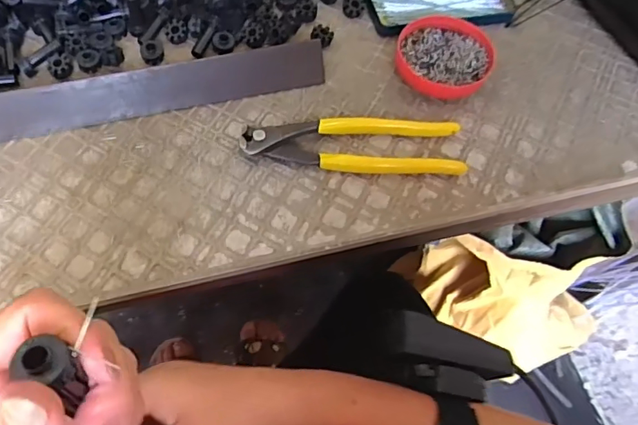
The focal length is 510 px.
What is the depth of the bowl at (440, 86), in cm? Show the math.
Opposite edges: (394, 58), (496, 58)
True size across the view ≈ 8.5 cm
Size in the image = 496 − 394 = 102 px
Distance from the camera = focal length × true size ÷ size in the image = 510 × 8.5 ÷ 102 = 42.5 cm
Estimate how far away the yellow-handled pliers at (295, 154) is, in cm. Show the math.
Opposite edges: (245, 129), (458, 131)
True size across the view ≈ 16.1 cm
Size in the image = √((458 − 245)² + (131 − 129)²) = 213 px
Distance from the camera = focal length × true size ÷ size in the image = 510 × 16.1 ÷ 213 = 38.5 cm
